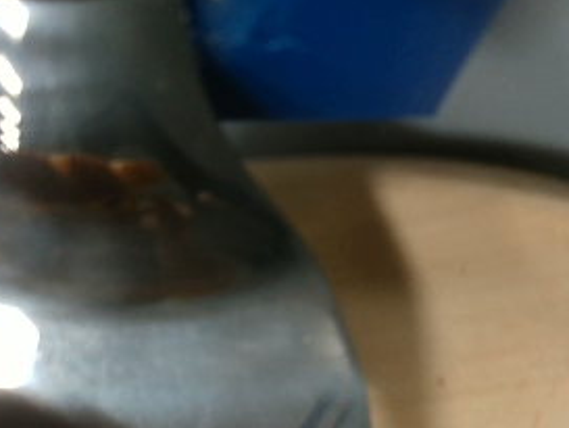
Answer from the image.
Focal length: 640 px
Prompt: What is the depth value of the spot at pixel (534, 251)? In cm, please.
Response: ~7.3 centimetres

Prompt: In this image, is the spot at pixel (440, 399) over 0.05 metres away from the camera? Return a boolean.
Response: True

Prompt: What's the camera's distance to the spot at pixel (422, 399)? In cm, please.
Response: ~8.3 centimetres

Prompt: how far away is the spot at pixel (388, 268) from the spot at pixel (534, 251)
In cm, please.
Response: ~1.6 centimetres

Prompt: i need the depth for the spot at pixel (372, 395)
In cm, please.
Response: ~8.4 centimetres

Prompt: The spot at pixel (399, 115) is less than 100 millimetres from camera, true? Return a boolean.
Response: True

